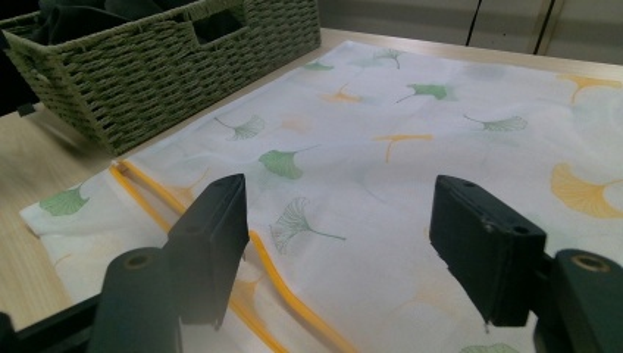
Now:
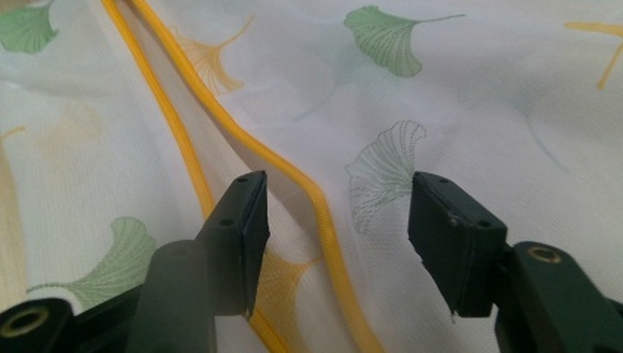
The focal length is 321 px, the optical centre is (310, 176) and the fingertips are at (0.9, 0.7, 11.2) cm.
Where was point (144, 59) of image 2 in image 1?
[145, 202]
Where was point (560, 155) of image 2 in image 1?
[380, 196]
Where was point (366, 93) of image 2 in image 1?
[275, 190]
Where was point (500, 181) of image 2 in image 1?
[352, 214]
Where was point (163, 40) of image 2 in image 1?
[156, 190]
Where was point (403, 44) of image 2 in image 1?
[290, 164]
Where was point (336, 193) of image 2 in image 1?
[266, 236]
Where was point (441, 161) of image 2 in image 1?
[319, 212]
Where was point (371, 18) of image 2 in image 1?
[272, 155]
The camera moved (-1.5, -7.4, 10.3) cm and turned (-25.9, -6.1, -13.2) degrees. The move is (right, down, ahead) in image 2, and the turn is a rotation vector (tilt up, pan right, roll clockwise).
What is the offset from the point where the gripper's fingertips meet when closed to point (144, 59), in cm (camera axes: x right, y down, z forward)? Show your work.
Match in image 1: (145, 202)
Lens distortion: small
With the camera's turn undone = (145, 202) rotated by (25.9, 6.1, 13.2) degrees = (189, 17)
Disparity in x = 189 − 144 = 45 px
Pixels from centre = 189 − 310 = -121 px
Depth = (focal length × move right − pixels from centre × move ahead) / disparity = (321 × (-1.5) − (-121) × 10.3) / 45 = (-481.5 − (-1246.3)) / 45 = 764.8 / 45 = 17.0 cm
Right of the camera ≈ -8.9 cm
Down from the camera ≈ -6.3 cm
Offset = (right, down, depth) − fingertips = (-8.9, -6.3, 17.0) − (0.9, 0.7, 11.2) = (-9.8, -7.0, 5.8) cm
Between the fingers? no
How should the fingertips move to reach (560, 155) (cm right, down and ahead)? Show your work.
Match in image 1: (380, 196)
Lens distortion: small
With the camera's turn undone = (380, 196) rotated by (25.9, 6.1, 13.2) degrees = (434, 66)
Disparity in x = 434 − 560 = -126 px
Pixels from centre = 434 − 310 = 124 px
Depth = (focal length × move right − pixels from centre × move ahead) / disparity = (321 × (-1.5) − 124 × 10.3) / (-126) = (-481.5 − 1277.2) / (-126) = -1758.7 / (-126) = 14.0 cm
Right of the camera = (x − centre x) × depth / focal length = (560 − 310) × 14.0 / 321 = 10.9 cm
Down from the camera = (y − centre y) × depth / focal length = (155 − 176) × 14.0 / 321 = -0.9 cm
Offset = (right, down, depth) − fingertips = (10.9, -0.9, 14.0) − (0.9, 0.7, 11.2) = (10.0, -1.6, 2.8) cm
Between the fingers? no
